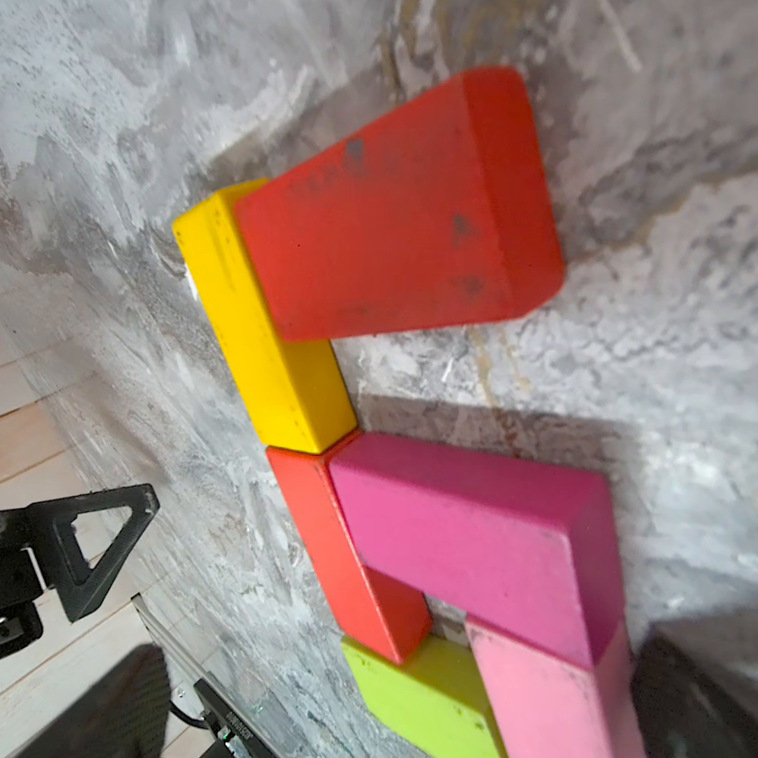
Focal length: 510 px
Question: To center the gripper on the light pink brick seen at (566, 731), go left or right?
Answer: right

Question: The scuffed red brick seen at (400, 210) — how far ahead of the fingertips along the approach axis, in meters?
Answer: 0.014 meters

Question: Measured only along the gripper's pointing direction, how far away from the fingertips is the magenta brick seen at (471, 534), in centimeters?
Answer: 1.1 centimeters

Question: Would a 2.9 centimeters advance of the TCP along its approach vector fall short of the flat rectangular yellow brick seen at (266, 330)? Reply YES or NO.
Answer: YES

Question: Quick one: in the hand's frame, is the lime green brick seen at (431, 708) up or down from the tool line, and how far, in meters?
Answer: down 0.049 meters

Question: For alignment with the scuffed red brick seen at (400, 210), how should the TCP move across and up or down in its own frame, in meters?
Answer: left 0.001 meters, up 0.076 meters

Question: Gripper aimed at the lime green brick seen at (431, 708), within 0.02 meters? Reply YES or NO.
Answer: NO

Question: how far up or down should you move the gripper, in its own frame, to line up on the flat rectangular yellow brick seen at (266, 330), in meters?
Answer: up 0.047 meters

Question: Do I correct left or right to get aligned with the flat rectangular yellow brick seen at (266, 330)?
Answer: left

